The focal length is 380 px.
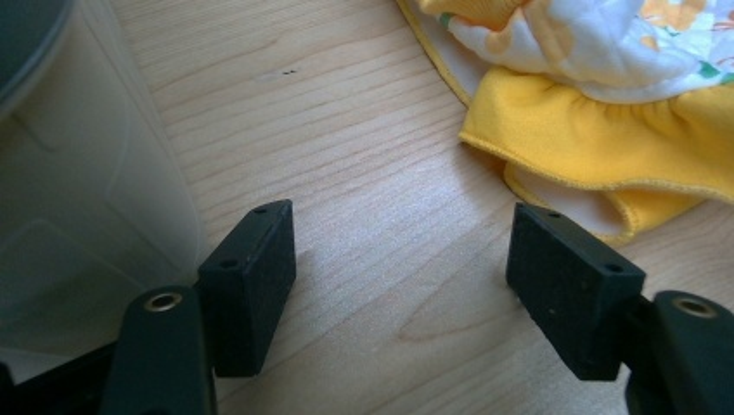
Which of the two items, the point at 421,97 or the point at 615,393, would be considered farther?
the point at 421,97

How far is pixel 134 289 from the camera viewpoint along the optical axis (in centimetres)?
8.2

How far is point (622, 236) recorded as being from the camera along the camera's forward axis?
0.104 metres

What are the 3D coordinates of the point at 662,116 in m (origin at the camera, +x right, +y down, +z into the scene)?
(0.084, -0.026, 0.106)

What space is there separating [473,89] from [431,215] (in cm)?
5.6

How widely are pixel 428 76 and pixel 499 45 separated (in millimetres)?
34

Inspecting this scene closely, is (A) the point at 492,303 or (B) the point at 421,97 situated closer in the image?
(A) the point at 492,303

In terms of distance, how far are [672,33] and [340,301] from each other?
0.503ft

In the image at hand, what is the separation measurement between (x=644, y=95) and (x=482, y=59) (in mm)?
53

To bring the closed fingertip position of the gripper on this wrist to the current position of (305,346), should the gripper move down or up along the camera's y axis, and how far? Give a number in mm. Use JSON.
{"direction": "down", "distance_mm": 29}

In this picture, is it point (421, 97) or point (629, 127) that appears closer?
point (629, 127)

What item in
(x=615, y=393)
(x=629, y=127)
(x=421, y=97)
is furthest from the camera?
(x=421, y=97)

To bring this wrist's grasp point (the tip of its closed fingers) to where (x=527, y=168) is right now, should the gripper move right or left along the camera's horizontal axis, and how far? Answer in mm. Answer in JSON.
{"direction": "right", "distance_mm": 36}

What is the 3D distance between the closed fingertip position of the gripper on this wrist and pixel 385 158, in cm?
2.8

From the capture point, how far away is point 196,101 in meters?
0.139

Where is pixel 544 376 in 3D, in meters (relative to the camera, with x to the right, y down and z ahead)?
(0.046, 0.044, 0.097)

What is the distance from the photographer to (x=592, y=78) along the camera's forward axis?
4.24 inches

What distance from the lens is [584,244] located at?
0.072m

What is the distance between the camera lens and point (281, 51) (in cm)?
15.4

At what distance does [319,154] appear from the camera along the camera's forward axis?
128mm

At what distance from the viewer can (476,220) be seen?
11.7cm

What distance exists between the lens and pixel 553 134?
110mm

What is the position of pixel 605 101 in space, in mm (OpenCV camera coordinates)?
(71, -32, 112)

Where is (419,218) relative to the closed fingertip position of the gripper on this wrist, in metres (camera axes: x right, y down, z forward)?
(0.007, -0.004, 0.004)

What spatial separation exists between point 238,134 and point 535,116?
98 mm

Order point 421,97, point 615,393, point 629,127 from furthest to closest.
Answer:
point 421,97, point 629,127, point 615,393
